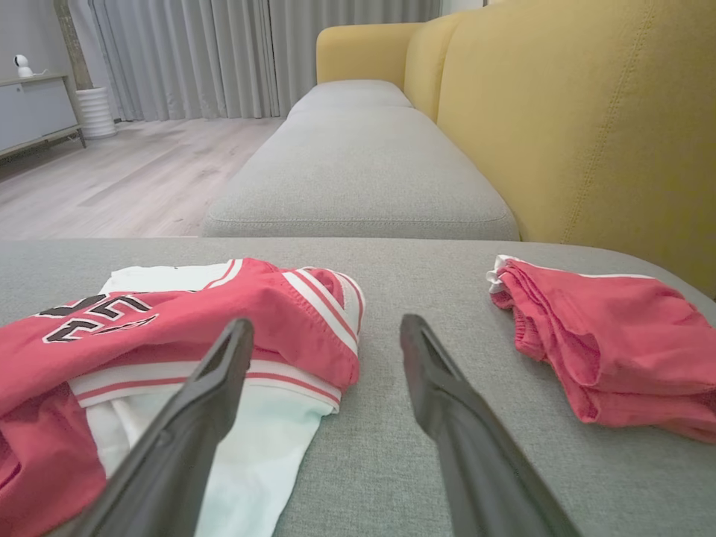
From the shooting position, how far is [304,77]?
338.0 centimetres

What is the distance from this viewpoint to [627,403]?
0.21 meters

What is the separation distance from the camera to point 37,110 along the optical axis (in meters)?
2.15

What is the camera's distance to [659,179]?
0.53 m

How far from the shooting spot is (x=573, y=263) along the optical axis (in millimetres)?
428

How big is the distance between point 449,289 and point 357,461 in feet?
0.64

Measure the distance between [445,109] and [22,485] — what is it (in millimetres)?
1483

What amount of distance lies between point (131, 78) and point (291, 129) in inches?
127.97

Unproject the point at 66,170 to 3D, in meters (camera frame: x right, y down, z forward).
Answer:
(-1.768, -0.605, 2.094)

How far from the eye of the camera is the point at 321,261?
15.47 inches

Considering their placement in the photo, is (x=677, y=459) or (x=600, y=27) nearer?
(x=677, y=459)

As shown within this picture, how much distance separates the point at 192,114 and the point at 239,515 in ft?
13.27

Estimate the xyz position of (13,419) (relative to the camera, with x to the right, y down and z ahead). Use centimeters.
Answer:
(-18.7, 8.1, 17.2)

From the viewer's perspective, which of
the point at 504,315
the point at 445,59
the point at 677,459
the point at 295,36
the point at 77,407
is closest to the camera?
the point at 77,407

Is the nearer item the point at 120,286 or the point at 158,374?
the point at 158,374

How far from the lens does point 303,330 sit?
21.2 centimetres

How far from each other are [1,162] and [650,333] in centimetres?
340.8

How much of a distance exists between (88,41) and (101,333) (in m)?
4.02

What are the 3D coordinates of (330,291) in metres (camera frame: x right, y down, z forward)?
(-0.017, 0.014, 0.229)

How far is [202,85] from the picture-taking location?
11.185ft

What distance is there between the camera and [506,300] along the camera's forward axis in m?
0.32

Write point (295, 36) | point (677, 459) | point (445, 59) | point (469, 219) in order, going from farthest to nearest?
1. point (295, 36)
2. point (445, 59)
3. point (469, 219)
4. point (677, 459)

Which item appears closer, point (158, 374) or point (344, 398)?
point (158, 374)
